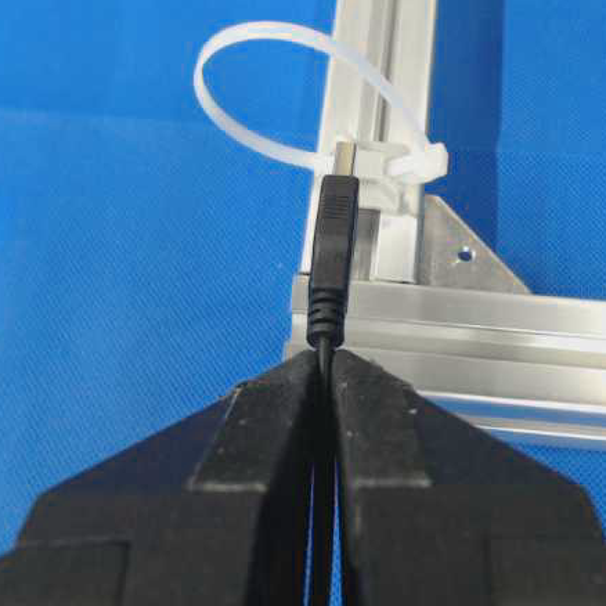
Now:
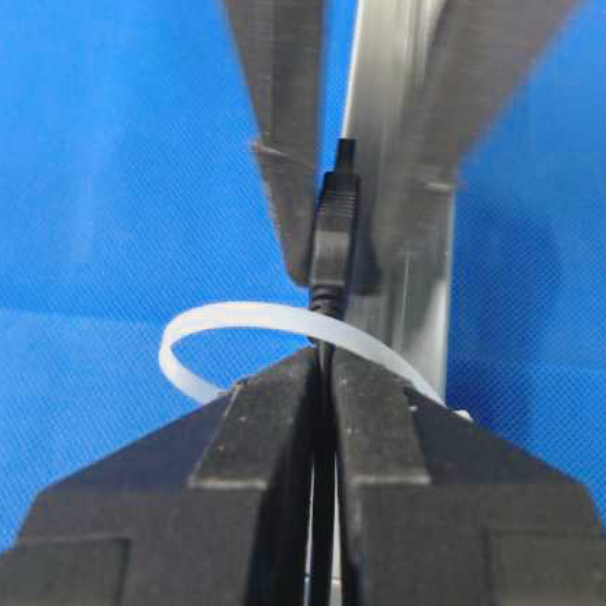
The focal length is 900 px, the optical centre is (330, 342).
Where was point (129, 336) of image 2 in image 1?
[165, 136]
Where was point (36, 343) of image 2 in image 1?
[88, 142]
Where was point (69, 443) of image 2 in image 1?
[117, 216]
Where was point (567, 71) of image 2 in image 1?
out of view
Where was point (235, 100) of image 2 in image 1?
out of view
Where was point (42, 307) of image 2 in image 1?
[92, 115]
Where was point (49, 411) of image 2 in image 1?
[100, 192]
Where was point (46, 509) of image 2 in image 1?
on the gripper
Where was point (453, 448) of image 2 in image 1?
on the gripper
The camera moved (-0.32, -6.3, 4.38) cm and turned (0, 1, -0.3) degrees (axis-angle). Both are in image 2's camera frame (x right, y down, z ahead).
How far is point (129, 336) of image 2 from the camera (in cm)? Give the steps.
Same point in image 1: (165, 136)
Lens distortion: small
With the camera's turn undone = (165, 136) rotated by (0, -1, 0.3) degrees = (150, 134)
Shift in y = 134 - 336 = -202 px
Pixels from centre = 134 - 342 = -208 px
Depth = (focal length * move down - pixels from centre * move ahead) / shift = (900 * (-6.3) - (-208) * 4.38) / (-202) = (-5670 - (-911.04)) / (-202) = -4758.96 / (-202) = 23.6 cm
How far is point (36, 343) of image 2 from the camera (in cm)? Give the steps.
Same point in image 1: (88, 142)
Lens distortion: small
With the camera's turn undone = (88, 142) rotated by (0, -1, 0.3) degrees = (72, 140)
Shift in y = 140 - 343 = -203 px
Pixels from centre = 140 - 342 = -202 px
Depth = (focal length * move down - pixels from centre * move ahead) / shift = (900 * (-6.3) - (-202) * 4.38) / (-203) = (-5670 - (-884.76)) / (-203) = -4785.24 / (-203) = 23.6 cm
